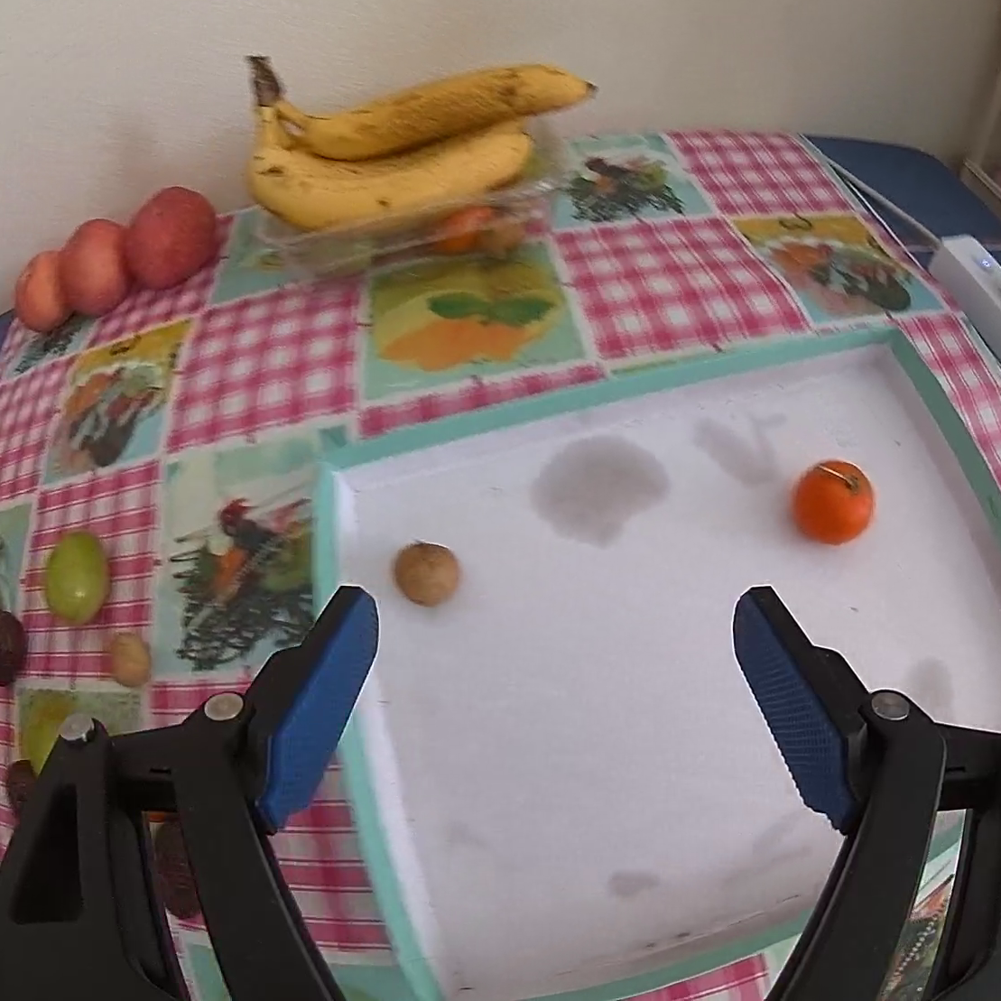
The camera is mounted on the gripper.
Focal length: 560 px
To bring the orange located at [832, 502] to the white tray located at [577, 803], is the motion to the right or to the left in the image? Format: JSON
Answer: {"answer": "left"}
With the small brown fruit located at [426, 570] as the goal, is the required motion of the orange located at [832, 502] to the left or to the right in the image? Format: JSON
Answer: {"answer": "left"}
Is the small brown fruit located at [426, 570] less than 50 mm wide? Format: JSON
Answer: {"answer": true}
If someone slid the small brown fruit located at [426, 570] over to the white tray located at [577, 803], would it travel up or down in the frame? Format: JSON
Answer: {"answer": "down"}
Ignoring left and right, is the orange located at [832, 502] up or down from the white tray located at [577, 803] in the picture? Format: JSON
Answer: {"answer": "up"}
